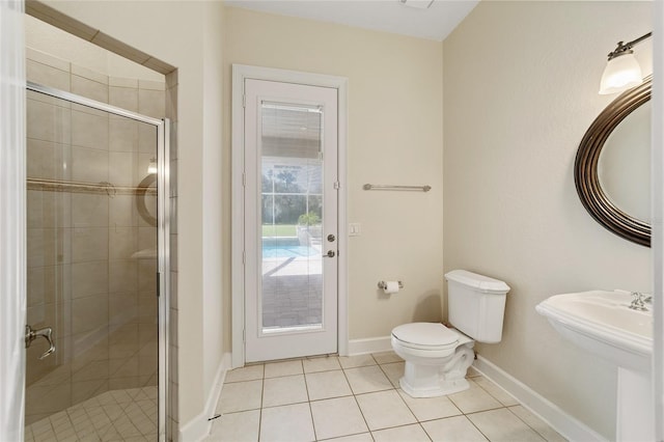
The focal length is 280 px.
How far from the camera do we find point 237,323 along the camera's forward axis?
211 cm

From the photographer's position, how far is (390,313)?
239 centimetres

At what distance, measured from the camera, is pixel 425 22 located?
225 centimetres

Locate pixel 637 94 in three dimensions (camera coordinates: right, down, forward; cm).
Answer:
(127, -52, 116)

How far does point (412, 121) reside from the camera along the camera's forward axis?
7.94 ft

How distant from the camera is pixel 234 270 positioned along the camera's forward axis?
2096 mm

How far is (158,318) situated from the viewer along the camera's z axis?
1.38 m

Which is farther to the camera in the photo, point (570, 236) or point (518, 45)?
point (518, 45)

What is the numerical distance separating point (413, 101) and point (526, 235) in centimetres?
142

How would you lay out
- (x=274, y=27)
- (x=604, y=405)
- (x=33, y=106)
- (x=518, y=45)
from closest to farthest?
(x=33, y=106), (x=604, y=405), (x=518, y=45), (x=274, y=27)

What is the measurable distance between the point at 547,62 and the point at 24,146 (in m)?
2.23

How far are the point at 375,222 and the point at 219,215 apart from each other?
4.01 ft

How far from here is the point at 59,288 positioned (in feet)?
4.18

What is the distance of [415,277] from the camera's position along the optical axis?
2438 mm

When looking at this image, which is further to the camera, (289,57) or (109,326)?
(289,57)

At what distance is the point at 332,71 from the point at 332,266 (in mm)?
1593

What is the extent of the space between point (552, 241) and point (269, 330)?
78.3 inches

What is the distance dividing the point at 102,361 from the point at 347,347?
63.1 inches

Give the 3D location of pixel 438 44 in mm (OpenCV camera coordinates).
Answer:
(946, -1574, 2475)

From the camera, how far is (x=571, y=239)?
57.2 inches

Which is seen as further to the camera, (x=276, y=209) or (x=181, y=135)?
(x=276, y=209)

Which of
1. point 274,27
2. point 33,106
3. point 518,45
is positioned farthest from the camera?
point 274,27

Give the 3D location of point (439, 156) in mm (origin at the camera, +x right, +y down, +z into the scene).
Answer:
(956, -577, 2477)
